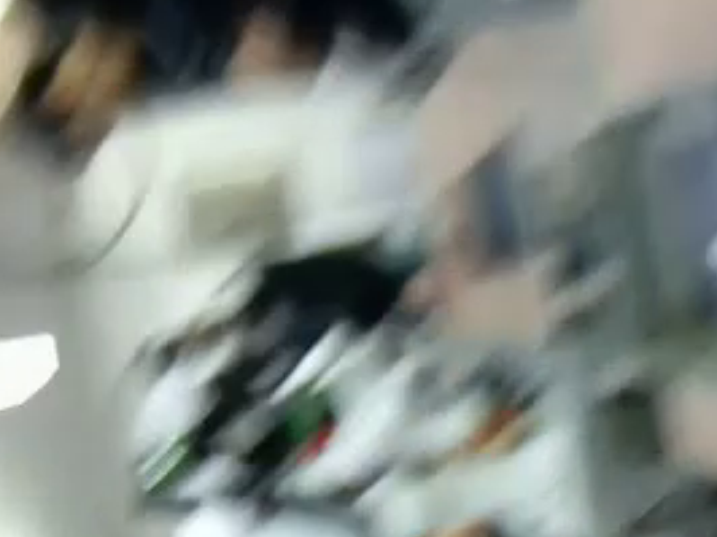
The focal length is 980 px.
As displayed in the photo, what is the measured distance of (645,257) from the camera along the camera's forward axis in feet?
2.97

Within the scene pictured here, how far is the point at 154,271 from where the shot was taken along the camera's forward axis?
17.967 ft

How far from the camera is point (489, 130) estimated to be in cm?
199.9

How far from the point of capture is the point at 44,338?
4872 mm

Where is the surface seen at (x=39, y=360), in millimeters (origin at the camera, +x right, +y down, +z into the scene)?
(-1593, 437, 4732)

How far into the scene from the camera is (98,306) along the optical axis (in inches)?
212.41

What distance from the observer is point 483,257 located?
2275 millimetres

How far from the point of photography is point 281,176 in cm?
566.5

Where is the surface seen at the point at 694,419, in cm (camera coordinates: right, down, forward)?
(33.8, 14.5, 94.3)

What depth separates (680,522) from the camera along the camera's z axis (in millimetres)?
2623

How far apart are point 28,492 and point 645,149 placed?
3.82 m

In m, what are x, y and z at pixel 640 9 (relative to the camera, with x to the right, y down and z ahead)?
(0.263, -0.247, 0.883)

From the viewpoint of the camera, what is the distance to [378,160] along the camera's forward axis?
5.74 meters
